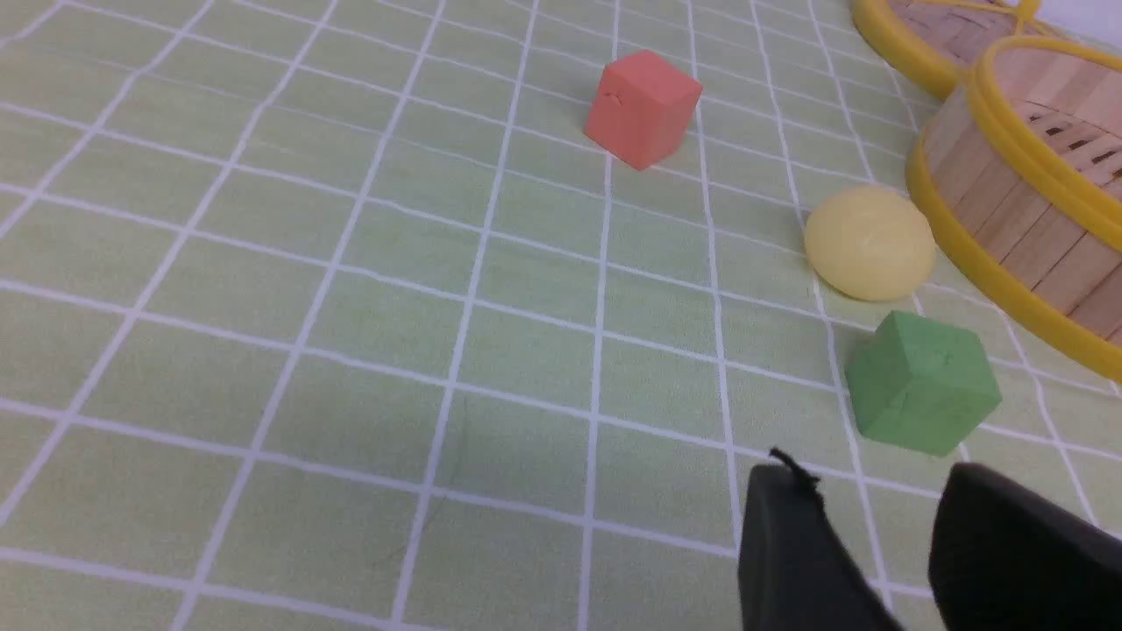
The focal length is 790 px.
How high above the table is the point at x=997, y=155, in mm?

51 mm

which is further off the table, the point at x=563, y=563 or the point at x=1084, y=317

the point at x=1084, y=317

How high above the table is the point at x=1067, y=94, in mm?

42 mm

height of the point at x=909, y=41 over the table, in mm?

18 mm

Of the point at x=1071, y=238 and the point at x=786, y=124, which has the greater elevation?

the point at x=1071, y=238

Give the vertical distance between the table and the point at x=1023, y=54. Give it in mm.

60 mm

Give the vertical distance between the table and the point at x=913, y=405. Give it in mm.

22 mm

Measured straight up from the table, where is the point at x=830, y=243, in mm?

20 mm

